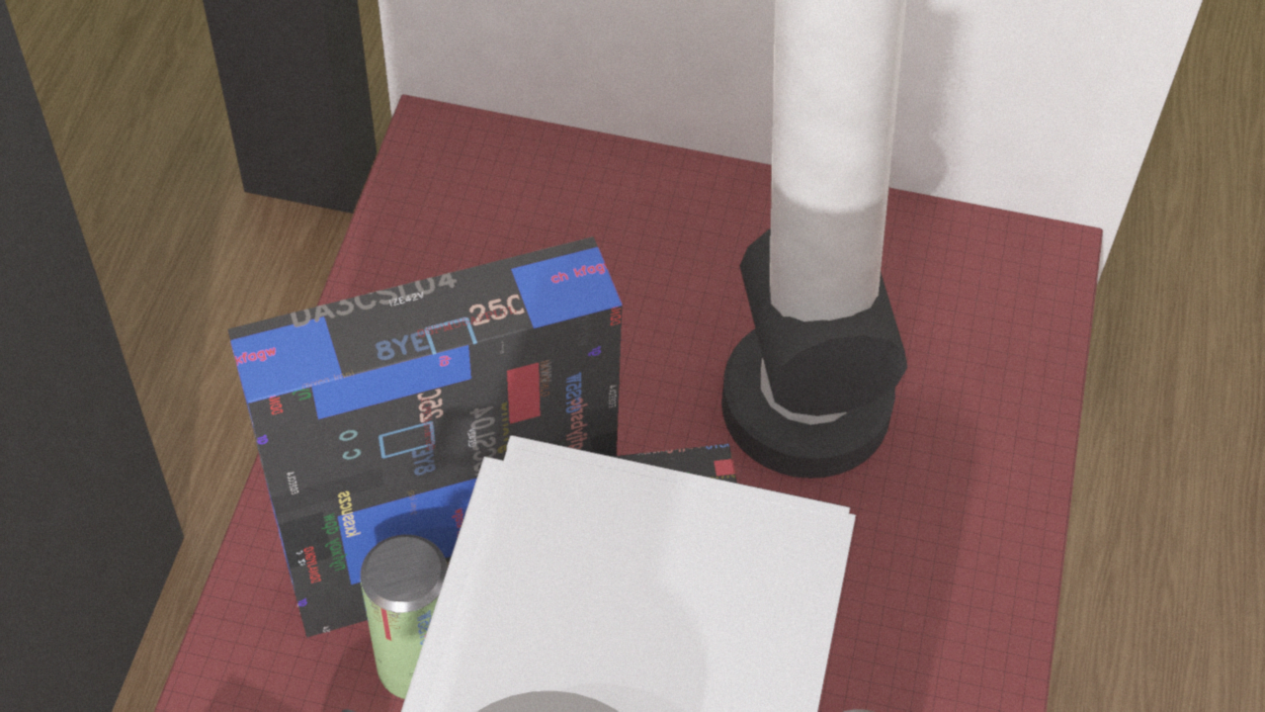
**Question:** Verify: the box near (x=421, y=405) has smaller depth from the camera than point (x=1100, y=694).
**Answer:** Yes

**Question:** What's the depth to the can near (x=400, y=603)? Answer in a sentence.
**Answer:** It's 1.168 m away.

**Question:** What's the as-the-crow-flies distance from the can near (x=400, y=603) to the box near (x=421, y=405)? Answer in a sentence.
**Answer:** I'd say 0.129 m.

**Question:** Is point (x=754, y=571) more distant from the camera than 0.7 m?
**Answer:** Yes

